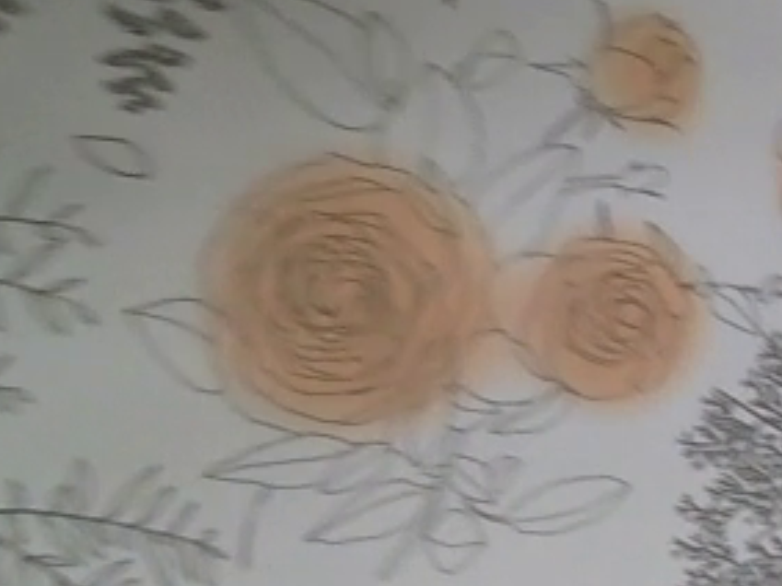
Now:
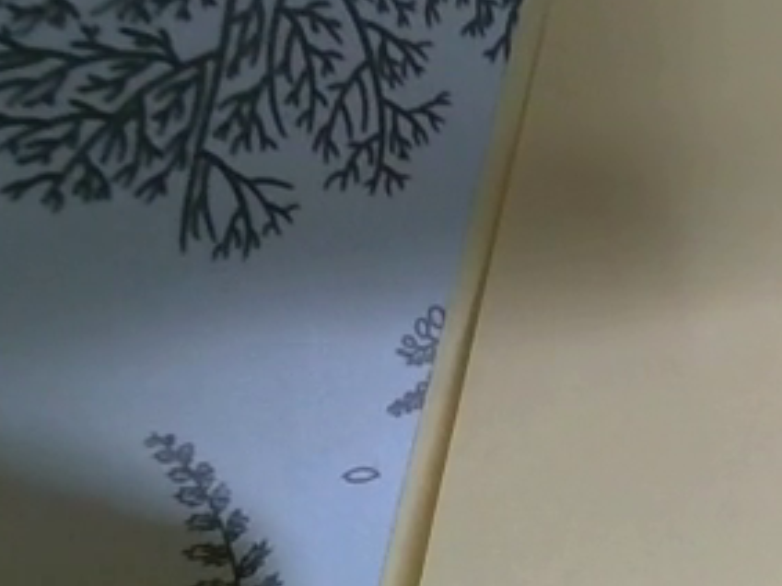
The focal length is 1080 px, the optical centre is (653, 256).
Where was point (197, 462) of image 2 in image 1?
out of view
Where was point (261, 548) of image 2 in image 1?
out of view
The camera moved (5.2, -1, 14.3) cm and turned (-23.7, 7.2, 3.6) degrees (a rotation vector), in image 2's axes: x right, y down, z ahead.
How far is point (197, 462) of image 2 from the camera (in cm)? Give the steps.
Same point in image 1: out of view, so can't triangulate
Depth ≈ 8.6 cm
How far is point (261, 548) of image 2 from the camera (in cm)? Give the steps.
Same point in image 1: out of view, so can't triangulate
Depth ≈ 9.3 cm
